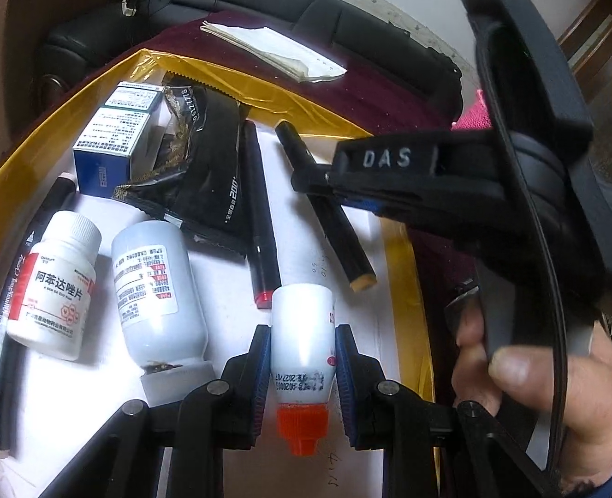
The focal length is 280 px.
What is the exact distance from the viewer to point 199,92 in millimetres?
154

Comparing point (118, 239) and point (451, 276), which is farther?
point (451, 276)

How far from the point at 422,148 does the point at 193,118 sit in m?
0.127

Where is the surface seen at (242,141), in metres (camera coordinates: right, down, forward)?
(-0.040, -0.069, 0.168)

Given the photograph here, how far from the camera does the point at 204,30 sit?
11.71 inches

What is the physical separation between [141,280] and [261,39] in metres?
0.433

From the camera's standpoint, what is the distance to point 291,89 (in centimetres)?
30.3

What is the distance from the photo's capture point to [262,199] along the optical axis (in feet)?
0.516

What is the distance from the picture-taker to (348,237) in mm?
145

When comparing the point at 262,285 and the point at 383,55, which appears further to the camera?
the point at 383,55

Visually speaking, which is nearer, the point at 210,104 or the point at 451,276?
the point at 210,104

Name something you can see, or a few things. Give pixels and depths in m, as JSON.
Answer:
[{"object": "small dropper bottle", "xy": [302, 356], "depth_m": 0.099}, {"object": "black pouch", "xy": [202, 166], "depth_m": 0.131}, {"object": "yellow box", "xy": [404, 253], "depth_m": 0.171}]

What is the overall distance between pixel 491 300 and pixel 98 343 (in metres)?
0.162

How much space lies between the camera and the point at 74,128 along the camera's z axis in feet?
0.370

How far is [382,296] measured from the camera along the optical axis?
0.187 metres

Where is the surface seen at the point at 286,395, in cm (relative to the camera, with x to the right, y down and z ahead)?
(-0.7, 5.4, 9.6)

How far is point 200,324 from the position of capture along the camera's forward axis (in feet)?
0.324
